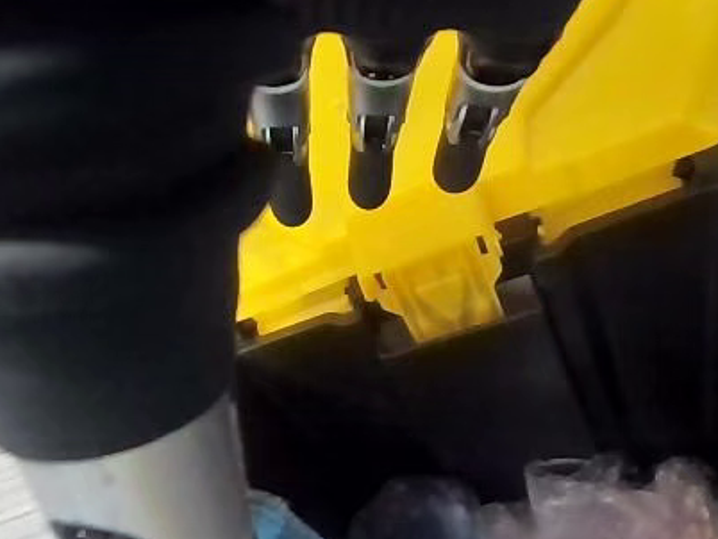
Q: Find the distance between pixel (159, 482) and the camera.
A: approx. 0.058 m
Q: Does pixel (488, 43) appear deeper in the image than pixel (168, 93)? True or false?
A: true
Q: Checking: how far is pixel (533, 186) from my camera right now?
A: approx. 0.300 m
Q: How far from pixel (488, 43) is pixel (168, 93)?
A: approx. 0.061 m
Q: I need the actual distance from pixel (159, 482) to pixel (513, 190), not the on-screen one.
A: approx. 0.271 m
